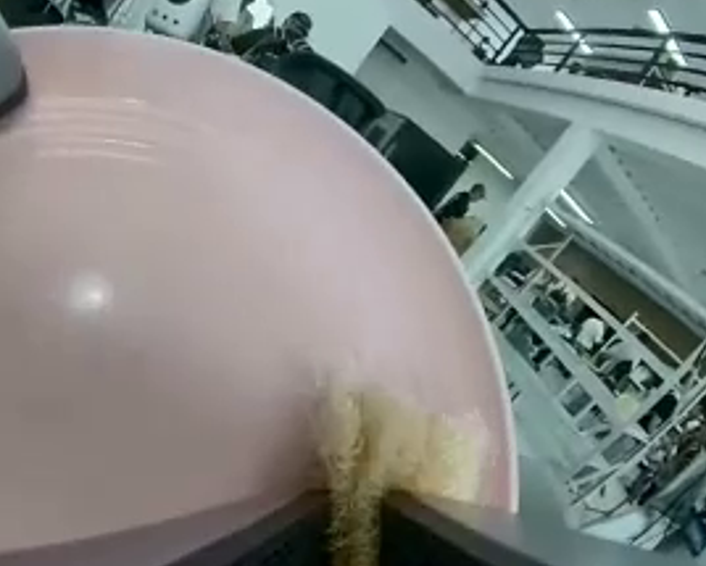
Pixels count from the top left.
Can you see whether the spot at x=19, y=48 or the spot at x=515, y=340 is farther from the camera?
the spot at x=515, y=340

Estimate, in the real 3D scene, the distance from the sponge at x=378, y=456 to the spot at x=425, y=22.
around 5.59 meters

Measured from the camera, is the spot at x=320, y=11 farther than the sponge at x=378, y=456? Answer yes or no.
yes

